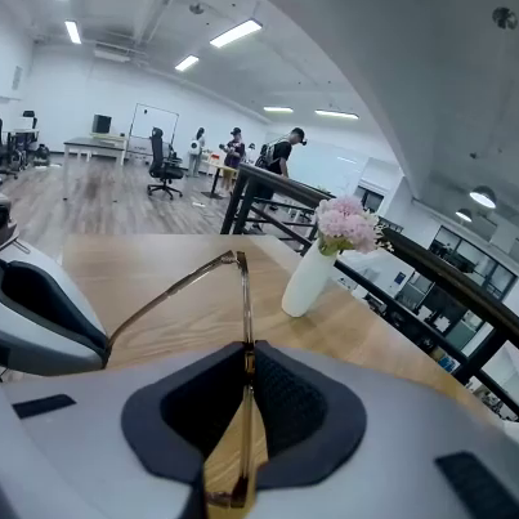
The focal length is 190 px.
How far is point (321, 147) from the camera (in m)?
4.689
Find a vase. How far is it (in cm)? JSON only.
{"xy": [311, 276], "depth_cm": 40.4}
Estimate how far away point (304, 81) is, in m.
3.452
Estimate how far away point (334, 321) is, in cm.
47.9
